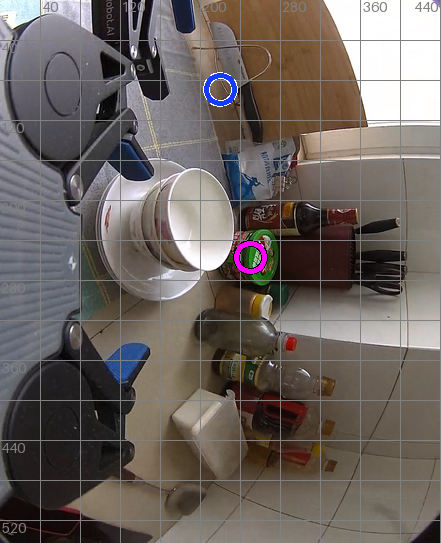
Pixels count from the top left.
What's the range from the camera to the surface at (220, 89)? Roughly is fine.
474 mm
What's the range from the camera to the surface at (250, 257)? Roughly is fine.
434 mm
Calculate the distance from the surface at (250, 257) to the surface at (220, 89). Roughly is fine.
387 mm
